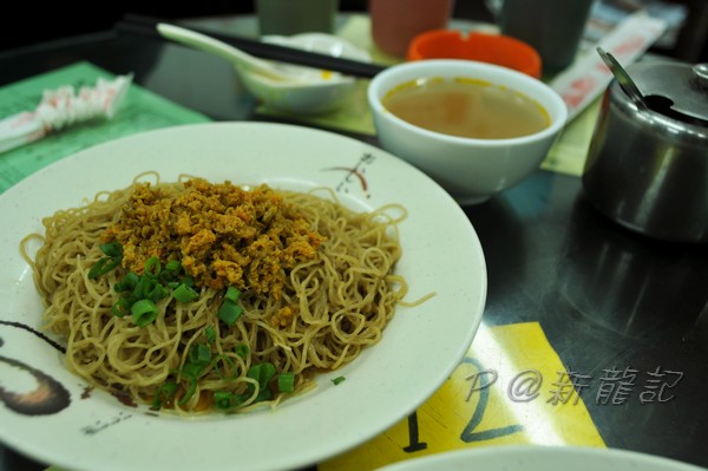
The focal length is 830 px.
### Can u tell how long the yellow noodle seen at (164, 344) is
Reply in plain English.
Along its longest axis, the yellow noodle seen at (164, 344) measures 18.9 centimetres.

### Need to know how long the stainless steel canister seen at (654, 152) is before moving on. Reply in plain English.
Measured along its longest side, the stainless steel canister seen at (654, 152) is about 10.0 centimetres.

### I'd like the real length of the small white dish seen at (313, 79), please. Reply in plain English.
The span of the small white dish seen at (313, 79) along its longest direction is 8.8 centimetres.

